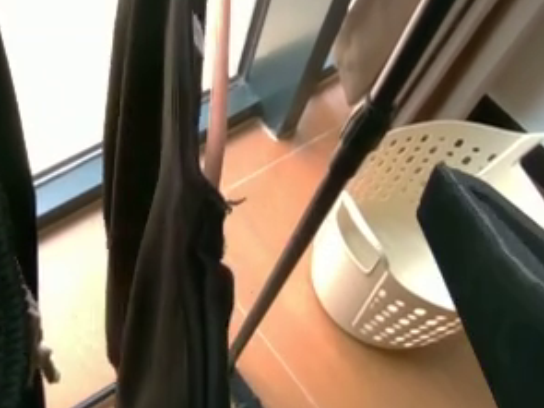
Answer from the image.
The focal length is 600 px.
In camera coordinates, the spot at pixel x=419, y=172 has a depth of one hundred twenty-nine centimetres.
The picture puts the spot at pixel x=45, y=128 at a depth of one hundred eighteen centimetres.
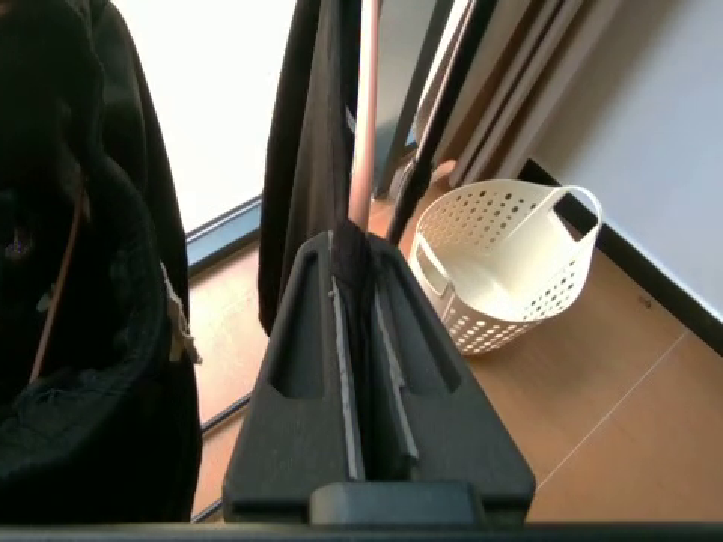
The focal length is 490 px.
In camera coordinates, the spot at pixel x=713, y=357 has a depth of one hundred forty-three centimetres.
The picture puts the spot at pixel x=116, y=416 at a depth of twenty centimetres.
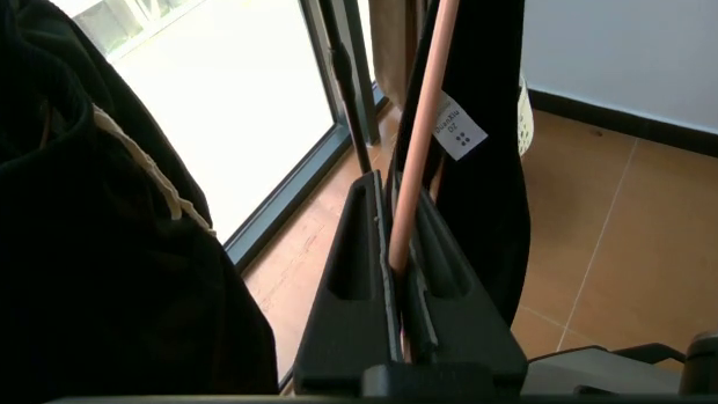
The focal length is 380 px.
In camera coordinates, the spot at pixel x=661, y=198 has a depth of one hundred eighteen centimetres.
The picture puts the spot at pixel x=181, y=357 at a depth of thirty-five centimetres.
